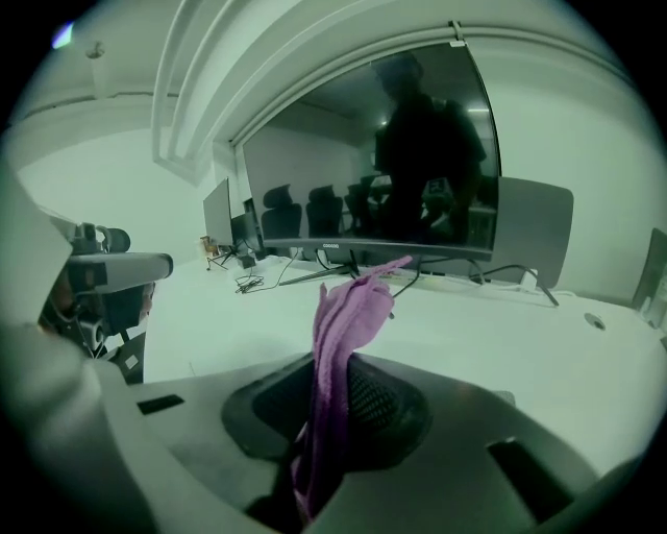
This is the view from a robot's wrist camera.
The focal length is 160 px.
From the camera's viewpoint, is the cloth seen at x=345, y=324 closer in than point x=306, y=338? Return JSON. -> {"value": true}
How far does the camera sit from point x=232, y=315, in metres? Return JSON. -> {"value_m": 0.32}
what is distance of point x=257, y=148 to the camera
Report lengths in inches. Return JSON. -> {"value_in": 14}
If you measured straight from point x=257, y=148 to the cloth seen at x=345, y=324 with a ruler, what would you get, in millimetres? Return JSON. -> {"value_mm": 523}
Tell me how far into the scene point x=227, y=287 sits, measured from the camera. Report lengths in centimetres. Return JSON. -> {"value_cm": 49}
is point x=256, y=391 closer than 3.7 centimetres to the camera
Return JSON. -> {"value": false}
